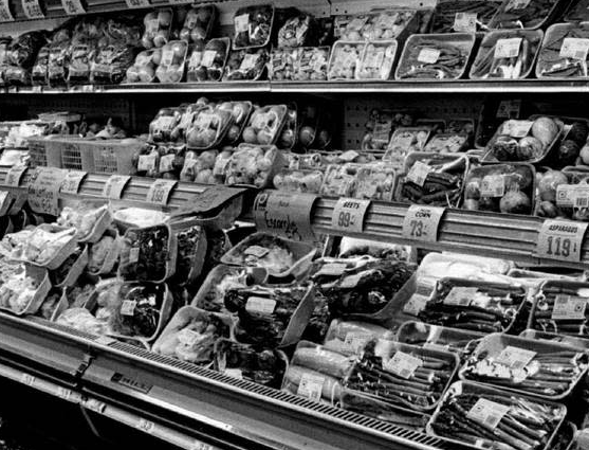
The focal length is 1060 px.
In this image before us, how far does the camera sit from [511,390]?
2.47 metres

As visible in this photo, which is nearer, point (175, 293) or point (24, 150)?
point (175, 293)

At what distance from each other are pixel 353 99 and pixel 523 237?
1.49 m

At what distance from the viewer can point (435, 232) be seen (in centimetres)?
284

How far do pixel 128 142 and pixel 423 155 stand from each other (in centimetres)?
147

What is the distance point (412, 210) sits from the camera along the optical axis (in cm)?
291

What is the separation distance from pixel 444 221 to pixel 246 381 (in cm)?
69

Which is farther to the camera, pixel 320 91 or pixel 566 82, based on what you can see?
pixel 320 91

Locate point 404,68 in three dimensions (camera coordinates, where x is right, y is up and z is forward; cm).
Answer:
(35, 50, 334)

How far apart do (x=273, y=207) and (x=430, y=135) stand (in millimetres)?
630

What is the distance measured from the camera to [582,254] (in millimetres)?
2537

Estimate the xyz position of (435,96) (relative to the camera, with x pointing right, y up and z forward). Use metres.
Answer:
(0.50, 0.45, 3.69)

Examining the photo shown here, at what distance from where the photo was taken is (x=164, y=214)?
163 inches

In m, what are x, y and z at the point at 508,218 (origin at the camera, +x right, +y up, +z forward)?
(0.55, 0.02, 2.74)

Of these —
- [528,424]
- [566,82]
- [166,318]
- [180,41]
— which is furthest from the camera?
[180,41]

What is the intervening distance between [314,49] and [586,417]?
1798mm

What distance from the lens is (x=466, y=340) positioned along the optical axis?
9.42ft

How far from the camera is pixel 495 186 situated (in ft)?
9.62

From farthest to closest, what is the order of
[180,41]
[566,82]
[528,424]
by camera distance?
[180,41]
[566,82]
[528,424]

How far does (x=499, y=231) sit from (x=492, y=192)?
24 cm

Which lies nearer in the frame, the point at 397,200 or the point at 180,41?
the point at 397,200

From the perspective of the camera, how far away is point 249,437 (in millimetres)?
2737

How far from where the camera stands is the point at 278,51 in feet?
12.7
